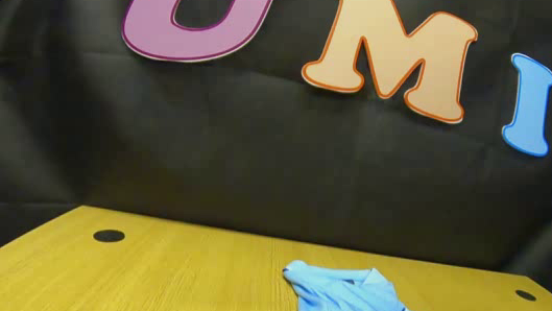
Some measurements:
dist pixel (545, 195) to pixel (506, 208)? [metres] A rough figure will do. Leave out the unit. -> 0.13
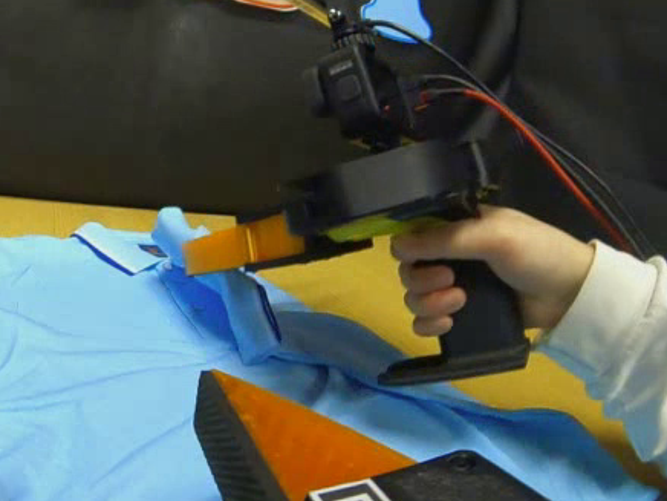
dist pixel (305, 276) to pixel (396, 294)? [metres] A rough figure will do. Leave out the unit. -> 0.10
